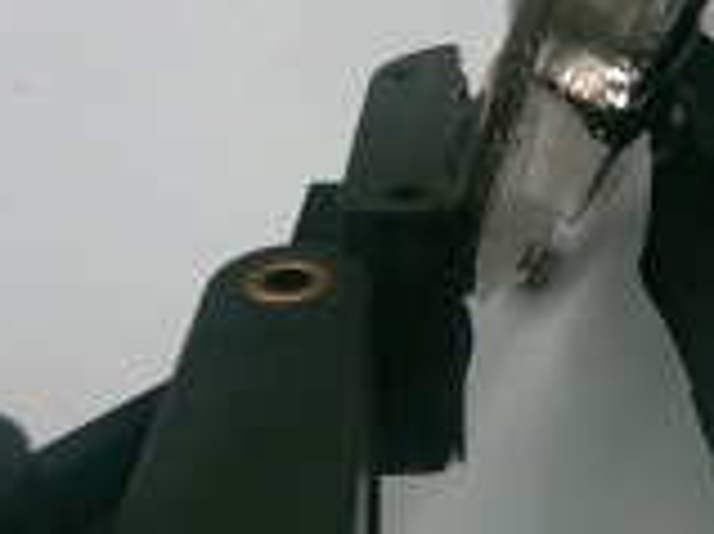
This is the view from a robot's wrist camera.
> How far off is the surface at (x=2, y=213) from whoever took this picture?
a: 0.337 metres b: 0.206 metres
b
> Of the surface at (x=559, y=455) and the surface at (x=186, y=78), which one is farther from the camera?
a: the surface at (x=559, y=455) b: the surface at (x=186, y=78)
b
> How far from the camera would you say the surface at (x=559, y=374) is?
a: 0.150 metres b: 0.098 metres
a
